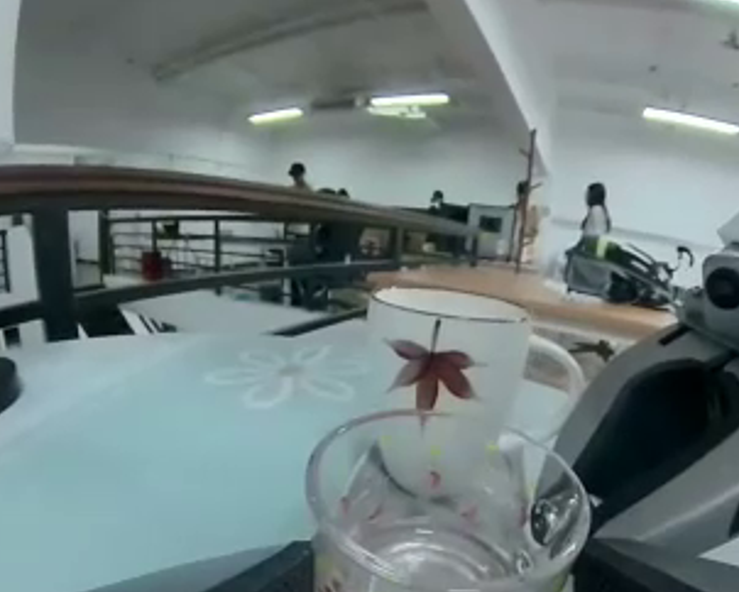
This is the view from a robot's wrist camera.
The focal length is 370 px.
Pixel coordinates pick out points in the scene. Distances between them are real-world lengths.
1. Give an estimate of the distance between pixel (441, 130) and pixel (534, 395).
602.5 centimeters
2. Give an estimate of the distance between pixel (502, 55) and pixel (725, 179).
446.2 centimeters
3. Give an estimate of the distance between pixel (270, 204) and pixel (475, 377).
94.1 centimeters
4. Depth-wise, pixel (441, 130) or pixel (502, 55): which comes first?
Pixel (502, 55)
